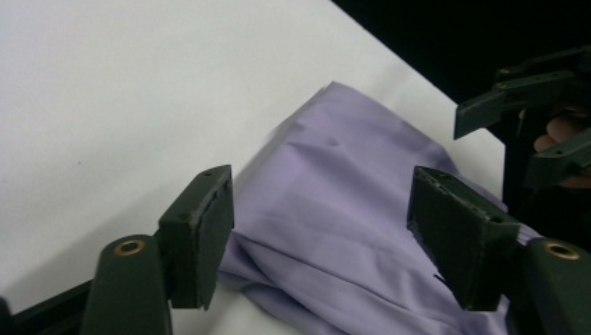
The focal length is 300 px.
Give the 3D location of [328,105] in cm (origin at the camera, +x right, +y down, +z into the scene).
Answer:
(2.5, -4.7, 22.9)

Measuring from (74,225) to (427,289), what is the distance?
17.7 centimetres

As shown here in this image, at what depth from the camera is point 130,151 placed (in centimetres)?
15.6

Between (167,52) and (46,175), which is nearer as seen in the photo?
(46,175)

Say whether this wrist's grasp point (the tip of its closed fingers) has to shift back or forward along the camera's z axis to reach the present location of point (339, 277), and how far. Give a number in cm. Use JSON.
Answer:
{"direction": "forward", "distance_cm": 4.2}

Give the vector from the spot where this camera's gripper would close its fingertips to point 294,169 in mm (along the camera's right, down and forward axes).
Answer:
(-10, -6, 65)

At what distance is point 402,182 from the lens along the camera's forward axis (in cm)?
21.6

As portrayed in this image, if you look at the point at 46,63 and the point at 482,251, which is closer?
the point at 482,251

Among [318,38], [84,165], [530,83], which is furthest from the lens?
[318,38]

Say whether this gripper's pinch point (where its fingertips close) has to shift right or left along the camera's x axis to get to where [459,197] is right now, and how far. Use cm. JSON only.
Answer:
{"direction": "right", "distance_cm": 3.2}

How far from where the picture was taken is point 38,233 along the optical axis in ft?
0.389

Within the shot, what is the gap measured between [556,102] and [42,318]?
0.290 meters

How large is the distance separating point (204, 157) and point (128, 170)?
40 mm

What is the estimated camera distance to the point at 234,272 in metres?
0.142

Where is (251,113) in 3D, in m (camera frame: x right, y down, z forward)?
(-0.031, -0.038, 0.215)

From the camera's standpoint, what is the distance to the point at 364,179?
190 mm

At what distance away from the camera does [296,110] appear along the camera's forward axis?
242 millimetres

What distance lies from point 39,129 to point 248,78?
0.137 m

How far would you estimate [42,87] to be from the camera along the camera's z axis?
153 mm

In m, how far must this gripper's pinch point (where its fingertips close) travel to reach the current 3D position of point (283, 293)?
0.067

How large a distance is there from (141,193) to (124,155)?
2.3 cm

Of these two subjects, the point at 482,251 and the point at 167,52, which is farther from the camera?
the point at 167,52

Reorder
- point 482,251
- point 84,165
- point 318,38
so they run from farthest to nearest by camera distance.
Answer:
point 318,38
point 84,165
point 482,251

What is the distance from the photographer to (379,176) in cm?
19.8

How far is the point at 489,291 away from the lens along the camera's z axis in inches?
2.68

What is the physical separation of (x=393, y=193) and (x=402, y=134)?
67mm

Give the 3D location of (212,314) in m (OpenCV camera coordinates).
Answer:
(-0.036, 0.064, 0.131)
